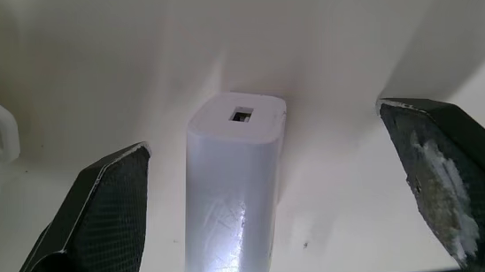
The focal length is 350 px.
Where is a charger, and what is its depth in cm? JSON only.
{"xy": [234, 205], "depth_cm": 8.8}
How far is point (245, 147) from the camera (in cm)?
8.4
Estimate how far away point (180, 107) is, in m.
0.119
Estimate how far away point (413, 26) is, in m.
0.094
